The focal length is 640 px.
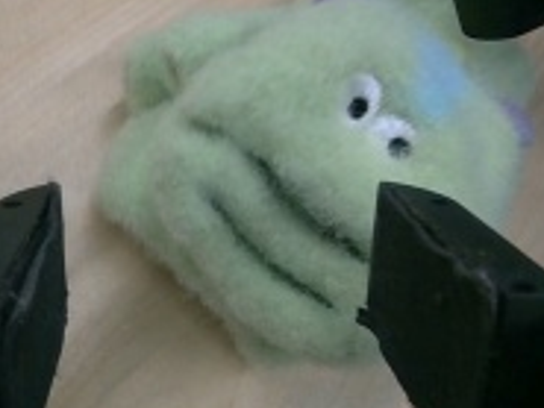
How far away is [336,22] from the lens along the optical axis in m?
0.131

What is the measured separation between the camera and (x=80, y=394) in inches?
5.22

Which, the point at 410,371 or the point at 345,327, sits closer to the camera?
the point at 410,371

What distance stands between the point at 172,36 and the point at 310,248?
0.063 m

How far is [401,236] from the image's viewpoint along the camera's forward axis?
0.294ft

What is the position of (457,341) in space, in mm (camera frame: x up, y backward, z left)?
(-16, -78, -21)

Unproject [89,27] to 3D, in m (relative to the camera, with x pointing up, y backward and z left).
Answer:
(0.049, -0.171, 0.051)

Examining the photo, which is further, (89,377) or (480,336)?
(89,377)

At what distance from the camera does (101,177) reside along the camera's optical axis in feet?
0.502

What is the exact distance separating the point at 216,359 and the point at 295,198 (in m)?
0.045

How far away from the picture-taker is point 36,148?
0.151 m

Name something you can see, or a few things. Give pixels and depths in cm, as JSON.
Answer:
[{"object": "small pale-green fuzzy plush toy", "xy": [319, 195], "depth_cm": 12.7}]

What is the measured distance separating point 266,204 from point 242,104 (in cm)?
2.1

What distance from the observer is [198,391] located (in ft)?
0.470

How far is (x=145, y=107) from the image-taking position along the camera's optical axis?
16.2 centimetres

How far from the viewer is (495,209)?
0.136 m

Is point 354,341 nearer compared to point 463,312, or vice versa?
point 463,312

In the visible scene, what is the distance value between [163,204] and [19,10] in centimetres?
7.8
